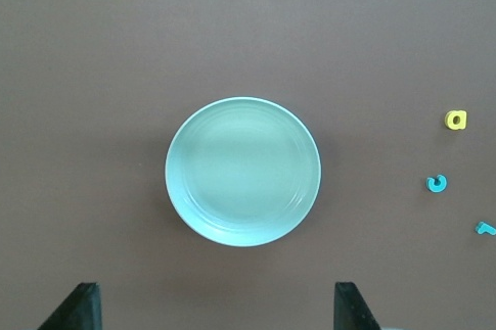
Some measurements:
**In the approach direction, what's the distance between the fingertips and the green plate at (243, 172) in metres?**
roughly 0.362 metres

**distance left right from fingers to the green plate at (243, 172) in metres?**
0.010 metres right

